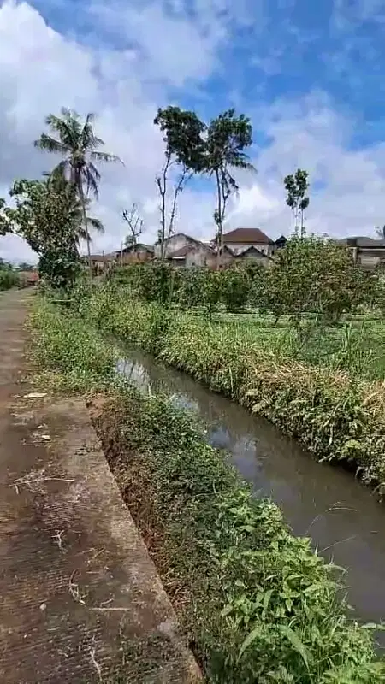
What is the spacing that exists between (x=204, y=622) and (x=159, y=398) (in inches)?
127

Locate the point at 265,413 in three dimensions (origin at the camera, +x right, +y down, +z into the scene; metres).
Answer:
(0.88, 0.86, 6.20)

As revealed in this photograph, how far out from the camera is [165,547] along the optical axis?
2740 millimetres

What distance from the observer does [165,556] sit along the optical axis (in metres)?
2.67

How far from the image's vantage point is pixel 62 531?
266 centimetres

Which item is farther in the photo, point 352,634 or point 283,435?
point 283,435

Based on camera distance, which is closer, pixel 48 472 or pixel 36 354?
pixel 48 472

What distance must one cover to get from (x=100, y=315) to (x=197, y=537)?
42.3 feet

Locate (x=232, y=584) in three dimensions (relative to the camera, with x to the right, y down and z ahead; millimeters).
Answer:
(172, 1050, 2221)

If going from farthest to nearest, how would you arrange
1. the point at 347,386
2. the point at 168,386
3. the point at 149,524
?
1. the point at 168,386
2. the point at 347,386
3. the point at 149,524

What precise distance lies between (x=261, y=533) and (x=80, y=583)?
0.90 meters

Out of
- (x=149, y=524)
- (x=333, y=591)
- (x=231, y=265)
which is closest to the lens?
(x=333, y=591)

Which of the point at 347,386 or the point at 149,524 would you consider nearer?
the point at 149,524

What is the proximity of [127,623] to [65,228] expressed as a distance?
19424 millimetres

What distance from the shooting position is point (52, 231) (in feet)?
64.5

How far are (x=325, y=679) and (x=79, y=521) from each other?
1.53 metres

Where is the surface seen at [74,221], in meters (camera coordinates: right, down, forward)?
(-5.49, -5.65, 23.97)

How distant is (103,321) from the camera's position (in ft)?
48.6

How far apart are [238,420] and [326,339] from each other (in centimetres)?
173

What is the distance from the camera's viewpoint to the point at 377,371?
5906mm

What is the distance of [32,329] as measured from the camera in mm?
12031

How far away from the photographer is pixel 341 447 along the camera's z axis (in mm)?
4754

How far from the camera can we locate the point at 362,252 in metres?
24.4
